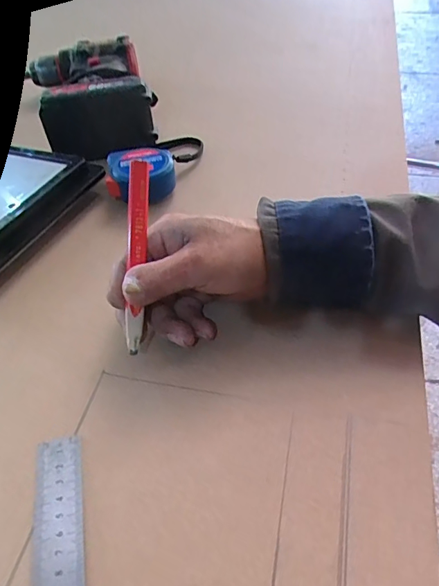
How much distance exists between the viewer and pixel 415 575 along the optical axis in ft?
0.783

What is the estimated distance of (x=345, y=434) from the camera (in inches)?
11.46

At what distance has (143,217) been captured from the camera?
0.315 meters

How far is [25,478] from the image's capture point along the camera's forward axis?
0.925ft

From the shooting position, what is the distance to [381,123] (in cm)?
55.2

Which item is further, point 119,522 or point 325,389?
point 325,389

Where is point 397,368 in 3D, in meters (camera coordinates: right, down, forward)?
(0.124, 0.052, 0.318)

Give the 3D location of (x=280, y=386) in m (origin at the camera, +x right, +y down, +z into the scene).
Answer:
(0.043, 0.065, 0.317)

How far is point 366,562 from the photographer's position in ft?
0.799

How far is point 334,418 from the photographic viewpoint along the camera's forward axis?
11.82 inches

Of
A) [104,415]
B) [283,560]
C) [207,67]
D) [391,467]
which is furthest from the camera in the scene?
[207,67]

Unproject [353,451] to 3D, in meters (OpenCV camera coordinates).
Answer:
(0.083, 0.099, 0.284)

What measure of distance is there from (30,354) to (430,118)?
2790 millimetres

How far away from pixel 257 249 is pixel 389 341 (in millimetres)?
121

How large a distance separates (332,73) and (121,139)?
12.62 inches

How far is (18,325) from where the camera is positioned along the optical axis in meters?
0.364

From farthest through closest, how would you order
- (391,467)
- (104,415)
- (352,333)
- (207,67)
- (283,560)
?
(207,67) → (352,333) → (104,415) → (391,467) → (283,560)

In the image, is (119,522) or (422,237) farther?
(422,237)

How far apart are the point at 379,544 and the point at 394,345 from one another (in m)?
0.135

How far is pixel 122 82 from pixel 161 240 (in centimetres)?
24.6

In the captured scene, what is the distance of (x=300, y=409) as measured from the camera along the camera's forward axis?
30.5cm

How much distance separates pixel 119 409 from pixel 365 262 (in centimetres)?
19.4

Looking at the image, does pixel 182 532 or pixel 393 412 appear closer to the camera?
pixel 182 532
